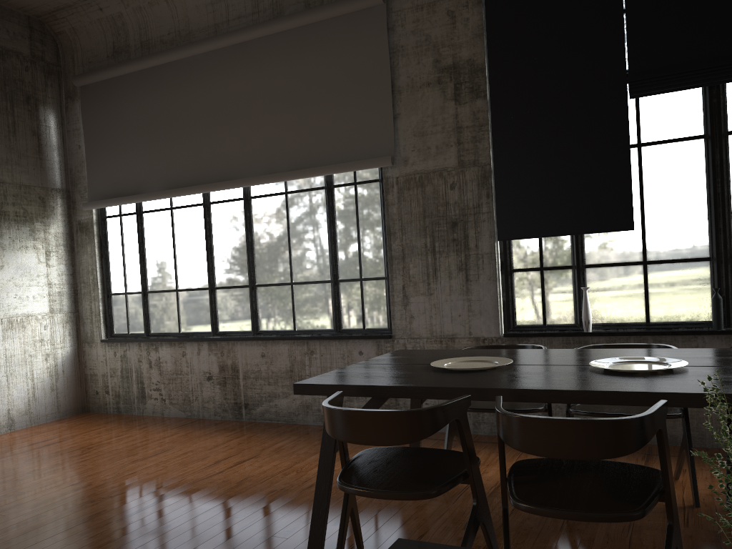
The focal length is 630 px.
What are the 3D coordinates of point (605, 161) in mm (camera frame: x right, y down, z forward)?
(2131, -1189, 5631)

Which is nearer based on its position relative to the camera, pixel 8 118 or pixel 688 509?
pixel 688 509

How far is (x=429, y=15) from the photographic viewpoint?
6264mm

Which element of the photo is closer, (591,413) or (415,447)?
(415,447)

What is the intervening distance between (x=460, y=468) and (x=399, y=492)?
418 millimetres

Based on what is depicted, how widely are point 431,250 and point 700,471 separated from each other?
3.04m

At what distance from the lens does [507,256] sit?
241 inches

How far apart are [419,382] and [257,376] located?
4163 mm

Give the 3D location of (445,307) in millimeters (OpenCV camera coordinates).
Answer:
(798, 128, 6344)

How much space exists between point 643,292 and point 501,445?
322 centimetres

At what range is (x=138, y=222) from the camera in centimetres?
820

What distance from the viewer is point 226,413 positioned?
763 centimetres

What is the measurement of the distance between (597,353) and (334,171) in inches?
136

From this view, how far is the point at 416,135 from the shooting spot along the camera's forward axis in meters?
6.39

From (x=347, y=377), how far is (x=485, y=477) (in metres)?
1.72

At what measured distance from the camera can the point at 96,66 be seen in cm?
830

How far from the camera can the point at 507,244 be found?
6.11 metres

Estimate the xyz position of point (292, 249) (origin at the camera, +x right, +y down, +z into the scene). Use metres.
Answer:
(-0.84, -0.52, 7.23)

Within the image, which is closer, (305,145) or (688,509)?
(688,509)

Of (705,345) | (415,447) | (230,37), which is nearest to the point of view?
(415,447)

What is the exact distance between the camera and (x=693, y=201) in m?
5.42

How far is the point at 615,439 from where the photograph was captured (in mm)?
2531

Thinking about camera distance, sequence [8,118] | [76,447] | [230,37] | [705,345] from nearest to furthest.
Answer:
[705,345], [76,447], [230,37], [8,118]
